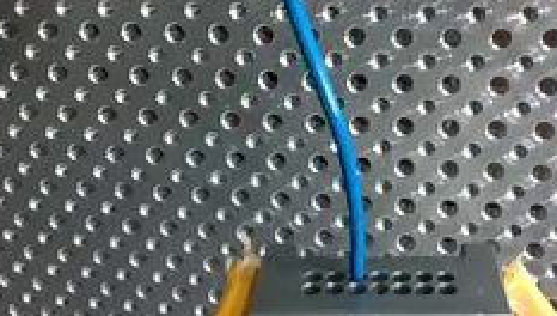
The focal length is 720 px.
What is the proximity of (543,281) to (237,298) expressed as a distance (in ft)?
0.782

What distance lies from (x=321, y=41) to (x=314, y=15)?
0.037 feet

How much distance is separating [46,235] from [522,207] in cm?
24.7

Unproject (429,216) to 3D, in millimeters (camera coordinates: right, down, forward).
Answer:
(70, 27, 328)

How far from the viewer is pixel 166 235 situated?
0.374m

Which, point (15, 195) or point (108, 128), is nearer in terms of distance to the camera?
point (108, 128)

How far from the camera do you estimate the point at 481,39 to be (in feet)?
0.944

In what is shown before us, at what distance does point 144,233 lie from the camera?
377 mm

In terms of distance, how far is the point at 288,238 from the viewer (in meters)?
0.357

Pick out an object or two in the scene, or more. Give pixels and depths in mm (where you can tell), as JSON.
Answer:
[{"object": "dark grey rectangular connector", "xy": [378, 293], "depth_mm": 122}, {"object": "thin blue cable", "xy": [326, 82]}]

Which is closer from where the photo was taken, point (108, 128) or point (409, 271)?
point (409, 271)

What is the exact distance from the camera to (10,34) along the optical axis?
13.81 inches

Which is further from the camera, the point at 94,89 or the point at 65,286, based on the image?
the point at 65,286

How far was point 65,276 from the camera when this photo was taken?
40.3 cm

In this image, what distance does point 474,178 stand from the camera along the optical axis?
0.314 meters

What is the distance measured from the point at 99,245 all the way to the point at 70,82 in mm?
89

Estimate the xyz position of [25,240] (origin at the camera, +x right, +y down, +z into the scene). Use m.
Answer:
(-0.132, 0.044, 0.400)

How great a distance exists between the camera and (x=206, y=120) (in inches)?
13.33
